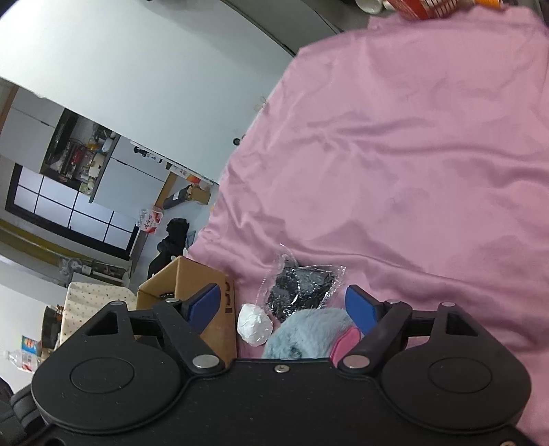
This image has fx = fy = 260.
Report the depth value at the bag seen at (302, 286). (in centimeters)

23.0 centimetres

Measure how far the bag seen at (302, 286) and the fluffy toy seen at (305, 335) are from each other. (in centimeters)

7.2 centimetres

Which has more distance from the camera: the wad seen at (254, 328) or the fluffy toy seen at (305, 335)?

the wad

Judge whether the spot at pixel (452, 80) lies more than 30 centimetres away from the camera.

no

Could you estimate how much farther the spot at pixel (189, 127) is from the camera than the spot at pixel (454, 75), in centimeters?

97.3 centimetres

